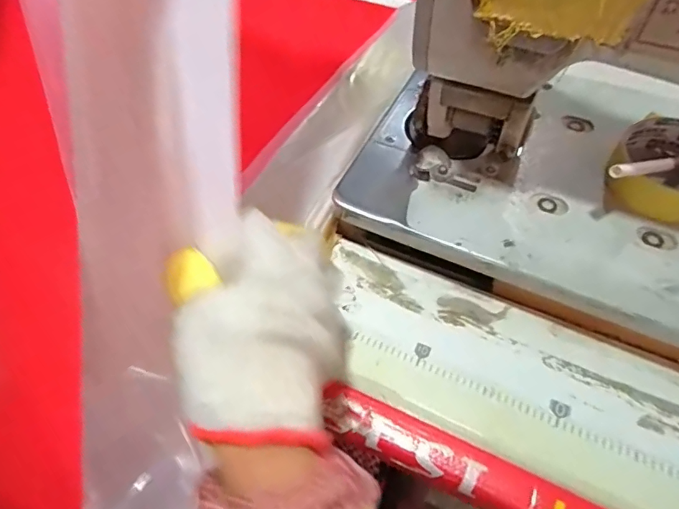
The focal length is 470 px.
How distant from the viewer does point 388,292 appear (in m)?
0.382

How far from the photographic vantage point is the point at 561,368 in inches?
13.49

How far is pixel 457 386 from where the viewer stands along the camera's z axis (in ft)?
1.105

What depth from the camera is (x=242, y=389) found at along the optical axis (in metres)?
0.192

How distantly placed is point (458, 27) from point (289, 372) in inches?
9.03

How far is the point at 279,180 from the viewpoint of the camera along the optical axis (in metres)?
0.412

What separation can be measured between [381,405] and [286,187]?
0.647 ft

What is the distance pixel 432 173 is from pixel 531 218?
0.084m

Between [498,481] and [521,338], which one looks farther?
[521,338]

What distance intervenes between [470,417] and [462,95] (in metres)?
0.225

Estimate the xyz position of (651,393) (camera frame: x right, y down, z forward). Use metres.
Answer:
(0.219, 0.098, 0.330)

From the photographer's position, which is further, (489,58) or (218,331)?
(489,58)

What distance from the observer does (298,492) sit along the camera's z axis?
7.32 inches

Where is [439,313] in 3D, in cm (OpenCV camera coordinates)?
(7.9, 4.7, 37.1)

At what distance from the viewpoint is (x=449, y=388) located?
13.20 inches

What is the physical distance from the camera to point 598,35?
0.248m

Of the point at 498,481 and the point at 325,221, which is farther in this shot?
the point at 325,221

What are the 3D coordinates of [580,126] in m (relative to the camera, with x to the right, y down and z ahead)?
(0.210, -0.112, 0.410)

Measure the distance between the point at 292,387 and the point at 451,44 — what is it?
234 millimetres

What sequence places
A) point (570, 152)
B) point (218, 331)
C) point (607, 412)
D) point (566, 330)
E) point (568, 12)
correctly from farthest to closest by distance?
point (570, 152) > point (566, 330) > point (607, 412) > point (568, 12) > point (218, 331)

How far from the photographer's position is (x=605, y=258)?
33.0cm

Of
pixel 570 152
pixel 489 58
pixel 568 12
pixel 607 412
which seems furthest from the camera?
pixel 570 152

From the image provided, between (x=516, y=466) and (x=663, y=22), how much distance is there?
0.870ft
